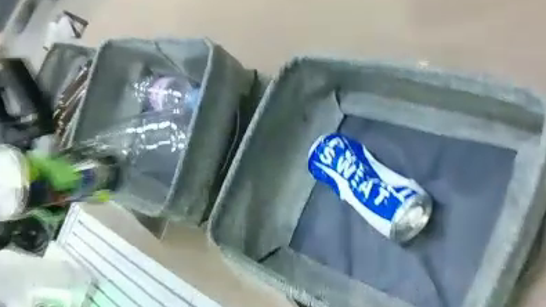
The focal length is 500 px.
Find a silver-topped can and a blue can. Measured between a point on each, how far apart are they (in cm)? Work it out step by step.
Silver-topped can: at (3, 181), depth ~ 30.6 cm
Blue can: at (369, 184), depth ~ 44.3 cm
Gap across the image ~ 27.0 cm
Depth gap = 44.3 - 30.6 = 13.7 cm
Straight-line distance = sqrt(gap across the image**2 + depth gap**2) = sqrt(27.0**2 + 13.7**2) = 30.3 cm
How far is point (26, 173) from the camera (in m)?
0.305
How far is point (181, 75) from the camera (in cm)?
69.4
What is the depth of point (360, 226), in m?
0.492
